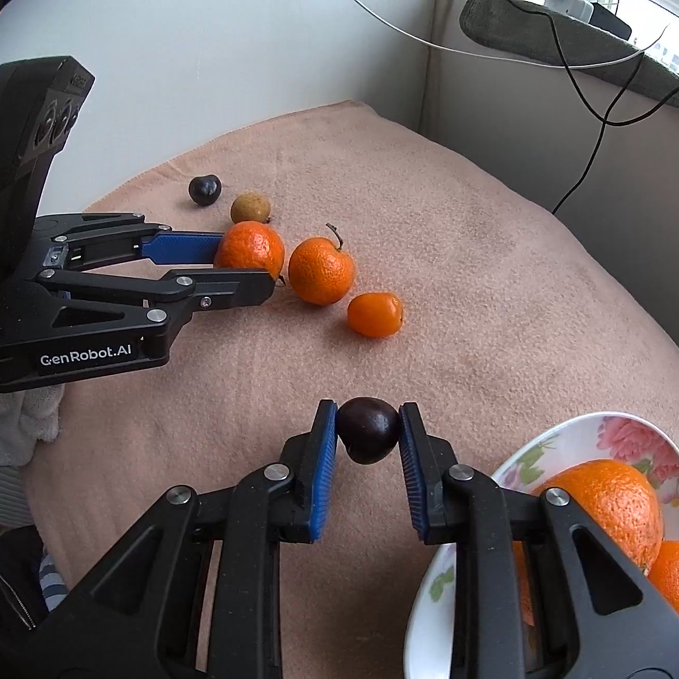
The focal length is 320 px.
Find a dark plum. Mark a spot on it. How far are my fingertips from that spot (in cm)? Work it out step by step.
Where the fingertips would meet: at (366, 418), depth ≈ 12.9 cm
Dark plum: at (367, 436), depth ≈ 10.9 cm
Ahead = object depth - fingertip depth = 10.9 - 12.9 = -2.0 cm
Right of the fingertips ≈ 0.0 cm
Down from the fingertips ≈ 0.1 cm
Total distance = sqrt(ahead^2 + right^2 + down^2) = sqrt((-2.0)^2 + 0.0^2 + 0.1^2) = 2.0 cm
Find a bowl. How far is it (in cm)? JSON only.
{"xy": [618, 434], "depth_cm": 11.4}
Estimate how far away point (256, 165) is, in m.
0.25
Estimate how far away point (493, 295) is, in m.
0.18
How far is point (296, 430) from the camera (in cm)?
14.1
